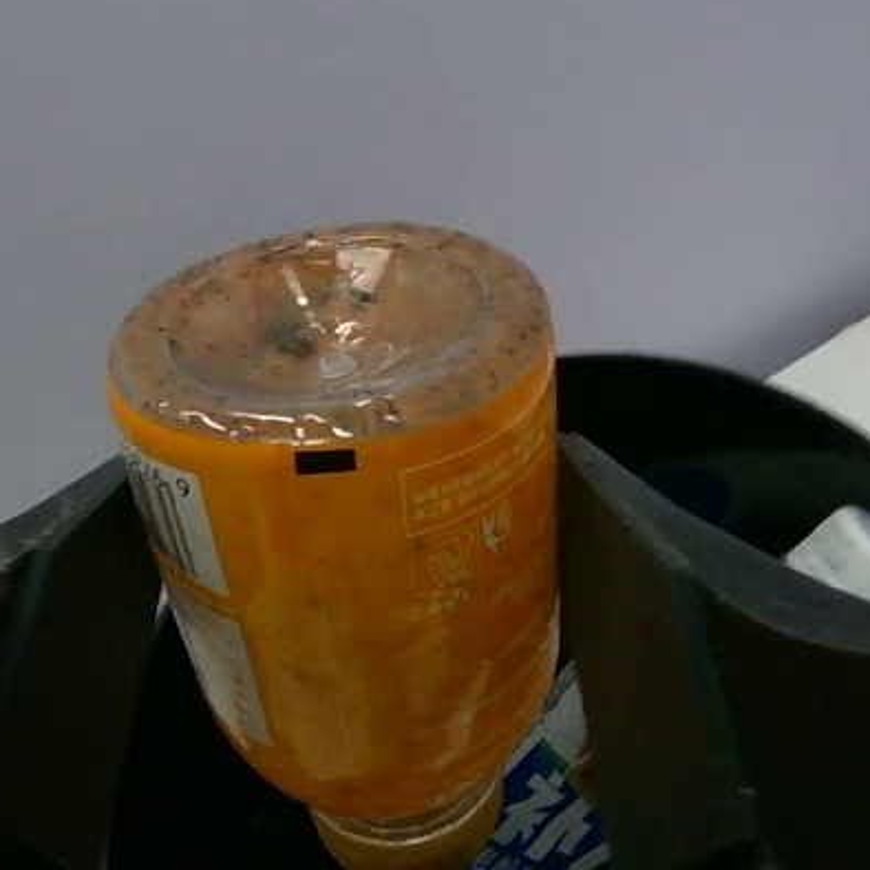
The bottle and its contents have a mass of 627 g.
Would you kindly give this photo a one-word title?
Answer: Upturned
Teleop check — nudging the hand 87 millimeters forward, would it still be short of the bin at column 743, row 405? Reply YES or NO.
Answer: NO
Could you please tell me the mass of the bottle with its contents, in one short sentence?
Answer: The bottle and its contents have a mass of 627 g.
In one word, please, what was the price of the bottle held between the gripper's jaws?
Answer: Unknown
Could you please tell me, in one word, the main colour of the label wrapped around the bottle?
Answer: Orange
